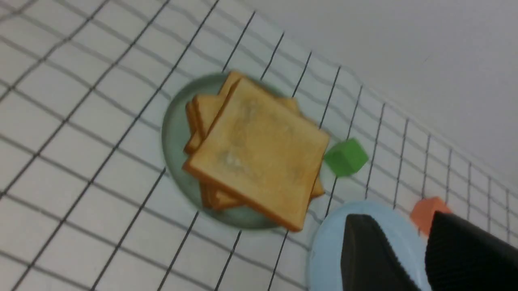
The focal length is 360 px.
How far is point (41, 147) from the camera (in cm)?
29.8
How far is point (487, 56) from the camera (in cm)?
46.8
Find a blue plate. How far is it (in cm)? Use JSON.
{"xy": [324, 274], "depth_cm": 39.0}
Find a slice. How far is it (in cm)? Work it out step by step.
Location: (256, 158)
Edge pixels: (213, 123), (313, 185)
Apparent size = sqrt((313 - 213)**2 + (185 - 123)**2) = 118 px
Actual size ~ 10.9 cm
Distance from the camera = focal length * actual size / apparent size = 360 * 10.9 / 118 = 33.3 cm
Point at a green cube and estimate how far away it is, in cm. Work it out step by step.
Location: (346, 158)
Edge pixels: (331, 169), (361, 147)
Apparent size = sqrt((361 - 331)**2 + (169 - 147)**2) = 37 px
Actual size ~ 4.4 cm
Distance from the camera = focal length * actual size / apparent size = 360 * 4.4 / 37 = 42.8 cm
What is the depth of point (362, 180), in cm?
46.5
